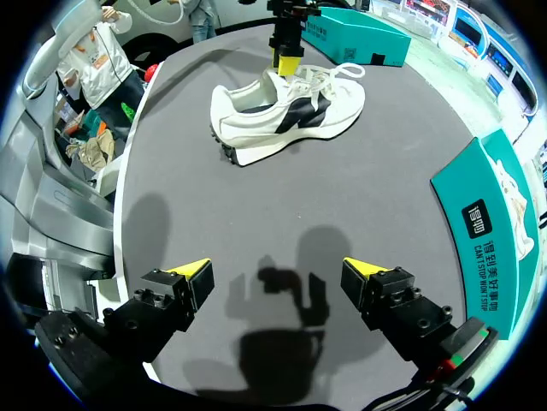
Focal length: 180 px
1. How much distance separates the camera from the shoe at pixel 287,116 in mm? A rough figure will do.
233
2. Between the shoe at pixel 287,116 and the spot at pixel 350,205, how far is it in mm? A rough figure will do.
156
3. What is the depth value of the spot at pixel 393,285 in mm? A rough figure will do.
64
